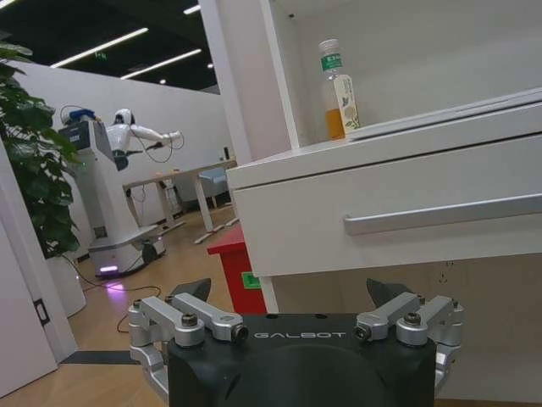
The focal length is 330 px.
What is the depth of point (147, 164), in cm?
461.0
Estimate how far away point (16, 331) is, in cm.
140.1
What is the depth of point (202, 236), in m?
3.47
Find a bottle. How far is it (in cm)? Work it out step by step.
Location: (337, 89)
Endpoints: (322, 91), (351, 85)
Span in the image = √((351 - 322)² + (91 - 85)²) = 30 px
Actual span ≈ 6.0 cm
Distance = focal length × actual span / span in the image = 330 × 6.0 / 30 = 66.0 cm
